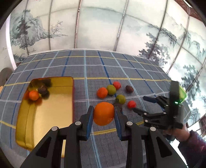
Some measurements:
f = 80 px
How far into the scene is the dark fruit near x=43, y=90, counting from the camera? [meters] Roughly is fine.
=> Its depth is about 0.21 m.
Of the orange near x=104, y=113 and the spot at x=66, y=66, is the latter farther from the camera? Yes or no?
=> Yes.
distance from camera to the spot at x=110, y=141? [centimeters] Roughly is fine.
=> Roughly 17 cm.
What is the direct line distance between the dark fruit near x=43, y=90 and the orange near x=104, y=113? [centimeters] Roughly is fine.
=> Close to 23 cm.
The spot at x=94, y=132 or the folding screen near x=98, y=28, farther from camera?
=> The farther one is the folding screen near x=98, y=28.
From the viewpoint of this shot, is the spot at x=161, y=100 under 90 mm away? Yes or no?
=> No.
